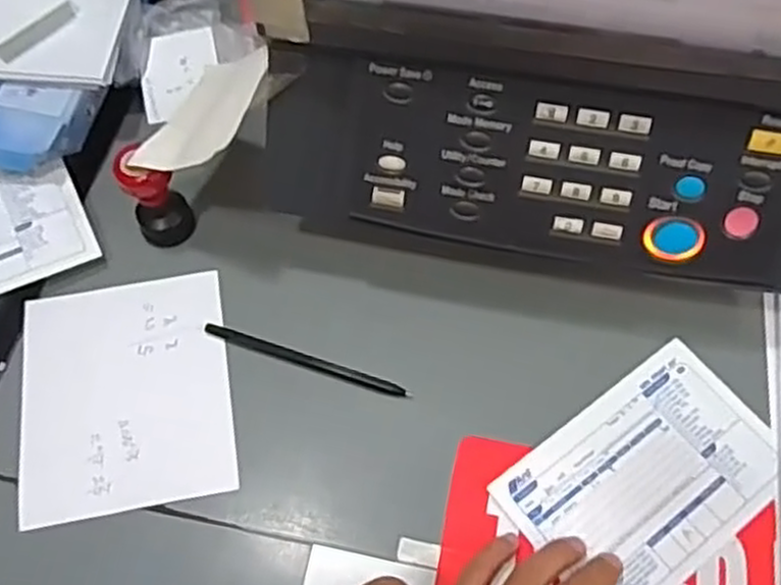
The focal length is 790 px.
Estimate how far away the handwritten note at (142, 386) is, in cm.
49.8
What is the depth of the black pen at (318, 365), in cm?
50.0
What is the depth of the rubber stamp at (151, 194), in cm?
52.0
